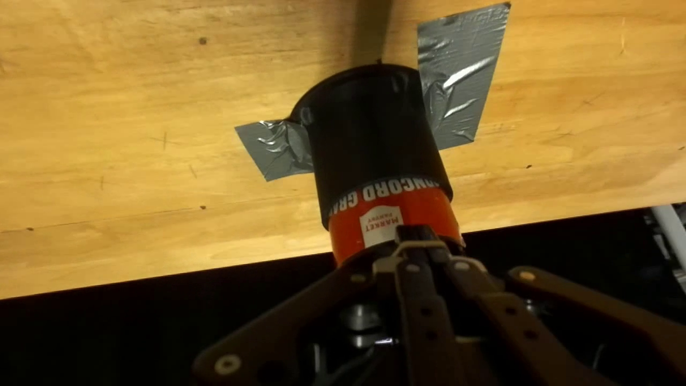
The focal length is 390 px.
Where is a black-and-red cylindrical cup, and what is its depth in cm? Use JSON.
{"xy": [381, 158], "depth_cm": 20.9}
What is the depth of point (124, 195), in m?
0.302
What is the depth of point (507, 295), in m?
0.103
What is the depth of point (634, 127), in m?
0.343
